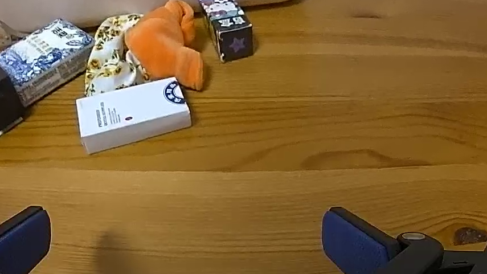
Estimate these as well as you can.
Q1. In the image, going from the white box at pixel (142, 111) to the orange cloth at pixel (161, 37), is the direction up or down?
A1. up

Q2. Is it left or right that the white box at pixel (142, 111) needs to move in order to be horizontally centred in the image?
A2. right

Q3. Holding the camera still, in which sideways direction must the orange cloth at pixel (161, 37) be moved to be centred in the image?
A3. right

